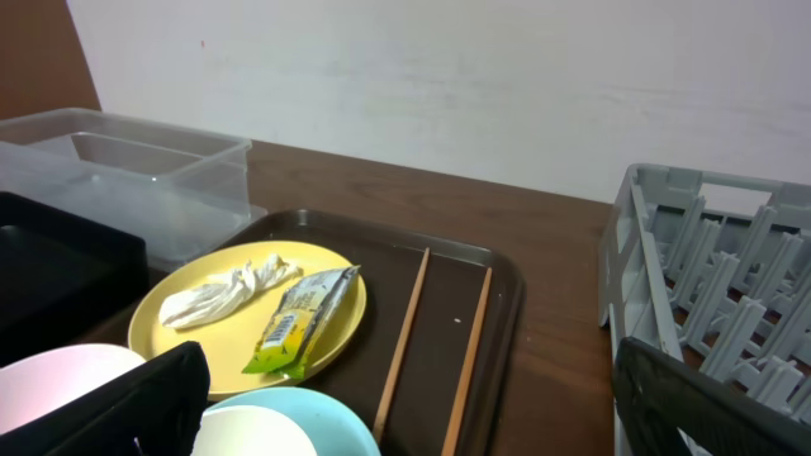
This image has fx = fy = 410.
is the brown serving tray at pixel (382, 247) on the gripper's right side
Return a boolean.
false

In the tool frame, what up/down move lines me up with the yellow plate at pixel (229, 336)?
14.6 cm down

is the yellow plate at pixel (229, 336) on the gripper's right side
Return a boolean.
false

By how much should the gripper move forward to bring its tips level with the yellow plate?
approximately 19.0 cm

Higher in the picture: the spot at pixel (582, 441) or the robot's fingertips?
the robot's fingertips

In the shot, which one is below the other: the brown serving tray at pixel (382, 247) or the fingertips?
the fingertips

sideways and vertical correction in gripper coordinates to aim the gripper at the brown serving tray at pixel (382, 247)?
2.4 cm to the left / 13.7 cm down

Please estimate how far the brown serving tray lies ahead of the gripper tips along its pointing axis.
approximately 32.9 cm

